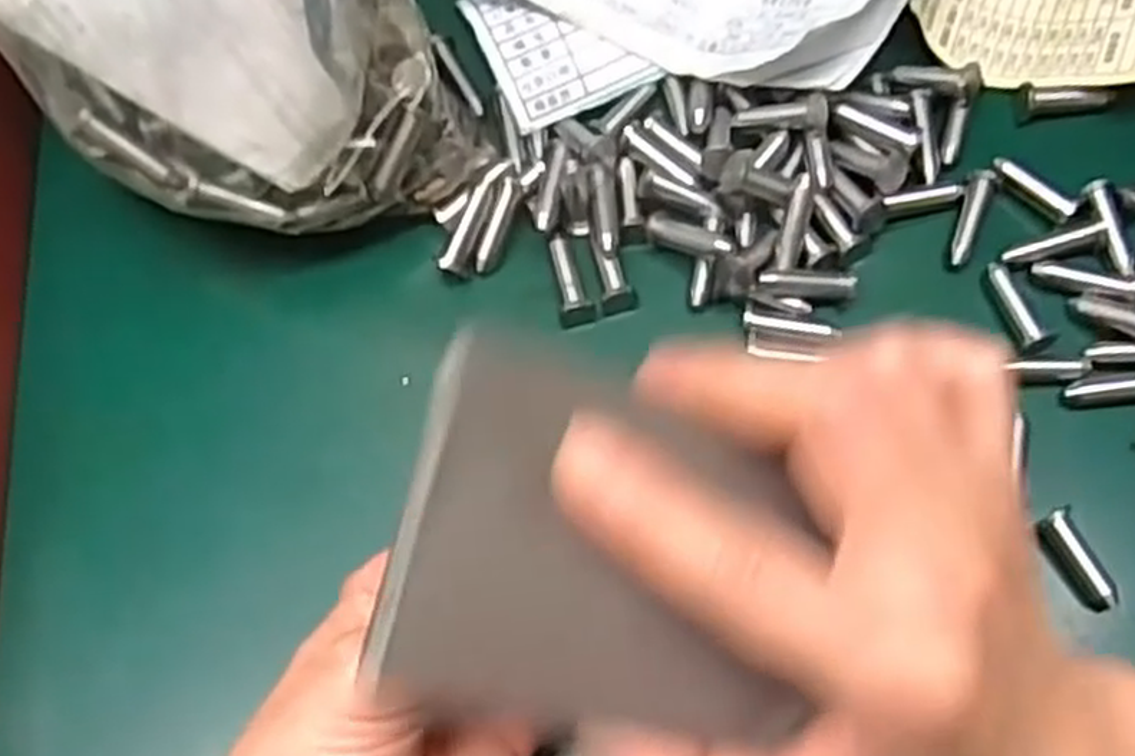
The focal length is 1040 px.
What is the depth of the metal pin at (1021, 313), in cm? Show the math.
Opposite edges: (988, 266), (1039, 350)
Actual span: about 3.0 cm
Span in the image = sqrt((1039 - 988)^2 + (350 - 266)^2) = 98 px
Depth = focal length * actual span / span in the image = 1040 * 3.0 / 98 = 31.8 cm
